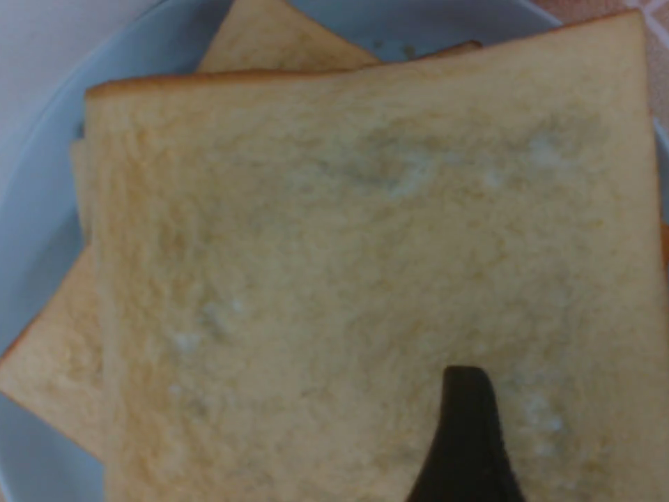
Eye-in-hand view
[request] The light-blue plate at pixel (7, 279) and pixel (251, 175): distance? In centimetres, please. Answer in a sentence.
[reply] The actual distance between the light-blue plate at pixel (7, 279) and pixel (251, 175) is close to 8.3 cm.
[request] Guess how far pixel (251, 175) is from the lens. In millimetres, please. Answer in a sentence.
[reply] The camera is separated from pixel (251, 175) by 137 mm.
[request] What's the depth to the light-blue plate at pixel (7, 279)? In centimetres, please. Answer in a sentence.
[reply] From the lens, the light-blue plate at pixel (7, 279) is about 17.6 cm away.
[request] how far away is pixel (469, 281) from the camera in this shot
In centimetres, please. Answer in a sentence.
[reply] The camera is separated from pixel (469, 281) by 12.7 cm.
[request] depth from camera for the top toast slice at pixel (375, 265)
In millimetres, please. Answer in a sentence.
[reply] The estimated depth of the top toast slice at pixel (375, 265) from the camera is 132 mm.
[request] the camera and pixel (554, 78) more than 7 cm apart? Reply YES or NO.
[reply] YES
